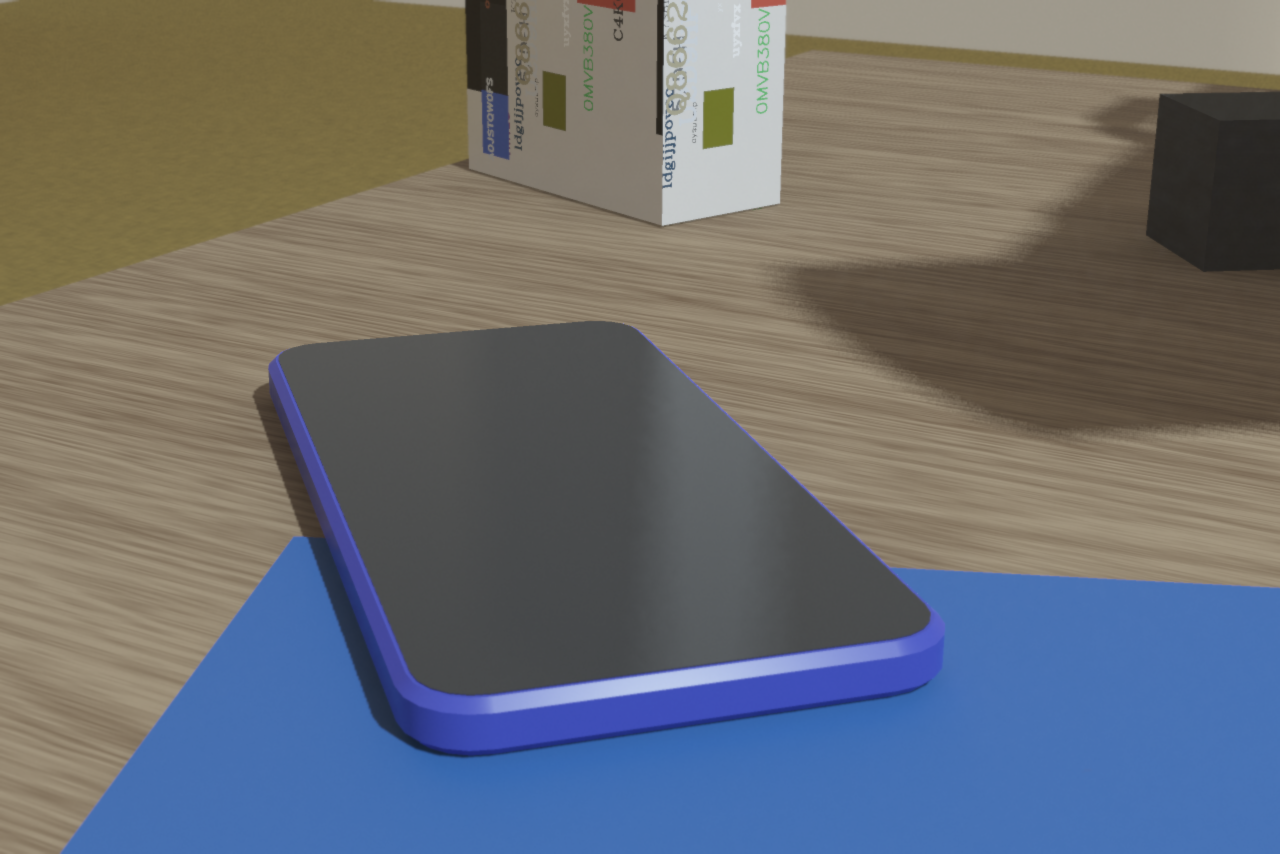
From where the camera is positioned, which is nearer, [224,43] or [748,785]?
[748,785]

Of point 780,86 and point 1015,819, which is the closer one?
point 1015,819

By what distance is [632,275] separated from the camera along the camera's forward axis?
453 millimetres

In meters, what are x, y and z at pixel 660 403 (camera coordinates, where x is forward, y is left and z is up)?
(0.337, -0.004, 0.004)

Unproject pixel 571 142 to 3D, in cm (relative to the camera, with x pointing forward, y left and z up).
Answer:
(52.0, 1.9, 7.8)

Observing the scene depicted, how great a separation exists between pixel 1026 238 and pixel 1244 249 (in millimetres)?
56

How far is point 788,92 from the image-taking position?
0.694m

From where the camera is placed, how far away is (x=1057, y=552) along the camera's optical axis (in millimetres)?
299

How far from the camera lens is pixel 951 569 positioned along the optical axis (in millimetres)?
292

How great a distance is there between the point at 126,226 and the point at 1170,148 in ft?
9.035

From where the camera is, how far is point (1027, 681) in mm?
255

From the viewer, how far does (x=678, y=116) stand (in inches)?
19.31

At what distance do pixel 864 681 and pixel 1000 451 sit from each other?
10.5 centimetres

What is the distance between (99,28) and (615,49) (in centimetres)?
497.5

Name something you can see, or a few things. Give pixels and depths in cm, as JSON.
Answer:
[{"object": "phone", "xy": [579, 542], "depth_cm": 27.8}]

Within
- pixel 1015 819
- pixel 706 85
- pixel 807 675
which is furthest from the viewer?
pixel 706 85

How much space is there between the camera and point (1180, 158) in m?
0.470

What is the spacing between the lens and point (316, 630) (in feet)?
0.881
